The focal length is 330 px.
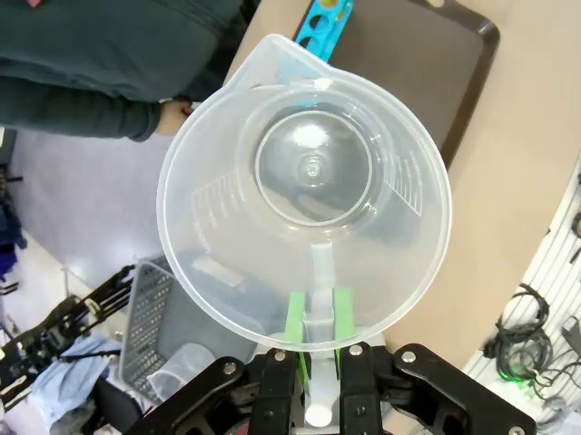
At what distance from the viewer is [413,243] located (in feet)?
0.387

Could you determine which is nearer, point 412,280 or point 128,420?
point 412,280

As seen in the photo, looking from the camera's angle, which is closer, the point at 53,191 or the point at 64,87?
the point at 64,87

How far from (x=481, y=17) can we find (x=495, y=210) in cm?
30.6

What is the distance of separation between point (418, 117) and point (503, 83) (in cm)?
15.9

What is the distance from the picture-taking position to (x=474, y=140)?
0.440 metres

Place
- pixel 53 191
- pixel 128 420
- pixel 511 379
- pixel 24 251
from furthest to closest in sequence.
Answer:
pixel 24 251 → pixel 53 191 → pixel 128 420 → pixel 511 379

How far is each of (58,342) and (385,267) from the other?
1.192m

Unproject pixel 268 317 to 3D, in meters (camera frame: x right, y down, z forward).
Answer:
(-0.009, 0.036, 0.122)

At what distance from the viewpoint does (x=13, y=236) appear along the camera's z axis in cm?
190.4

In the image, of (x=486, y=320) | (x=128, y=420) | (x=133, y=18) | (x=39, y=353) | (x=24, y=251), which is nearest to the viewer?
(x=133, y=18)

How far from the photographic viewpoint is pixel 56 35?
0.284 meters

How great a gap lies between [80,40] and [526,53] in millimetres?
658

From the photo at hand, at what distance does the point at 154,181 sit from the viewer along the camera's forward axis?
158.9 centimetres

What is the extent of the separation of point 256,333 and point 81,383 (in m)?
1.979

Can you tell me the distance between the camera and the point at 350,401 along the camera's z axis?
3.09 inches

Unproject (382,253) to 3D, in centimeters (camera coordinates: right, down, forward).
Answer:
(3.9, 1.3, 13.8)

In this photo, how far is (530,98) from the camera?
0.400 m

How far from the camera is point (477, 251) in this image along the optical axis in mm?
471

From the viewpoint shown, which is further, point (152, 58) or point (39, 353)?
point (39, 353)

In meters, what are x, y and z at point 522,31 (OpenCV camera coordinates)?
(0.376, -0.313, 0.376)

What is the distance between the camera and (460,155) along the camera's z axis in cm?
45.0
